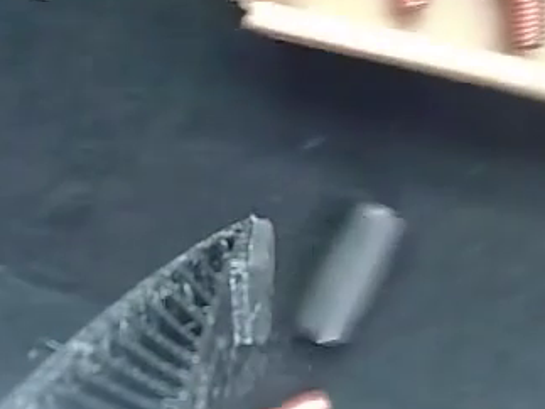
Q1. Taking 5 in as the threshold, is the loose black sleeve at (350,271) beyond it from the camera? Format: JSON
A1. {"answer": true}

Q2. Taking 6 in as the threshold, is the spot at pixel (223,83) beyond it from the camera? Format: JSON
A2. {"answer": true}

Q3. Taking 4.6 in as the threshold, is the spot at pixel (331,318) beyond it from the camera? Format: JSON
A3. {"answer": true}

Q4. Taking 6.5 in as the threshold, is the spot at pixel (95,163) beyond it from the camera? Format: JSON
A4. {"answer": true}

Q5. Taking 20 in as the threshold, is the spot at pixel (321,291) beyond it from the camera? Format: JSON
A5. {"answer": false}

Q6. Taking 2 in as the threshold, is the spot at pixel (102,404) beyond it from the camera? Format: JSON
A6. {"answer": true}

